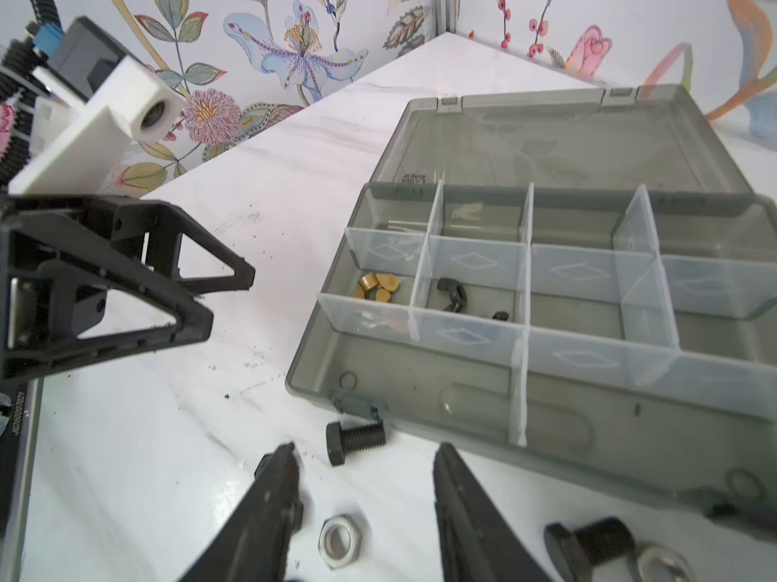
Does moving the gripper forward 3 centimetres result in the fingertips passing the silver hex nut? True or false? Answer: False
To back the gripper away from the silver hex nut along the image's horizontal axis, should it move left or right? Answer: right
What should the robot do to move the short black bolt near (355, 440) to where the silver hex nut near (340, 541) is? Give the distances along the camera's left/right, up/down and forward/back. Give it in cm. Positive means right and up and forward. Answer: -0.9, -5.1, -1.9
